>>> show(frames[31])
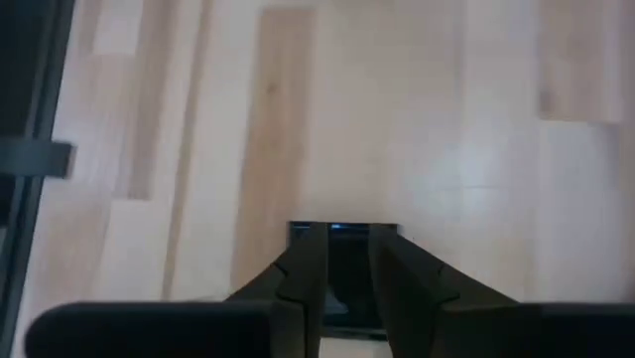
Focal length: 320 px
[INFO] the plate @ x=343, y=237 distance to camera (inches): 7.4
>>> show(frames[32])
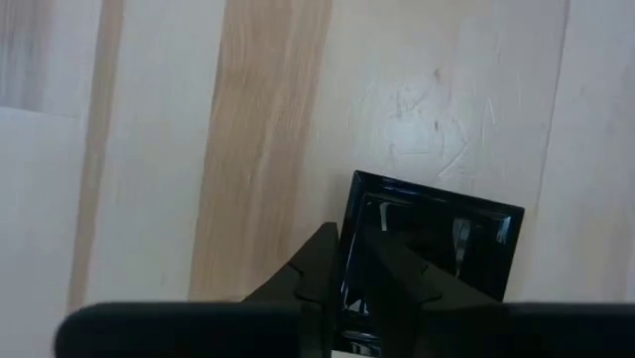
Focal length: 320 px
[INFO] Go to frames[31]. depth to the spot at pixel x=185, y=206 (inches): 8.2
